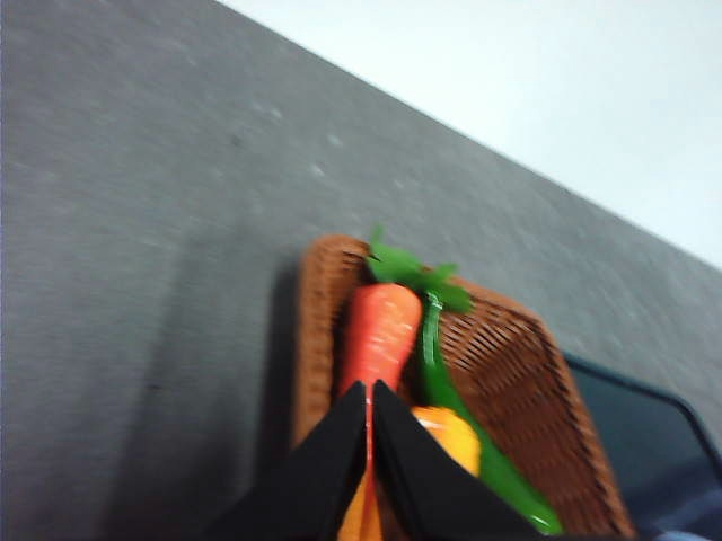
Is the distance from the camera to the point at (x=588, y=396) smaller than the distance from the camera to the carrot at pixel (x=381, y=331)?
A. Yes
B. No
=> B
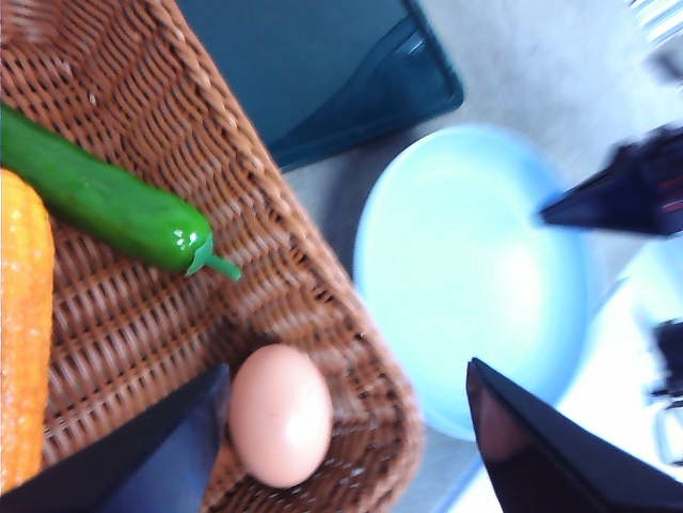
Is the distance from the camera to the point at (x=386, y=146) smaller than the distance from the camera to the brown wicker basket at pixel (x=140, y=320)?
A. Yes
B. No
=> B
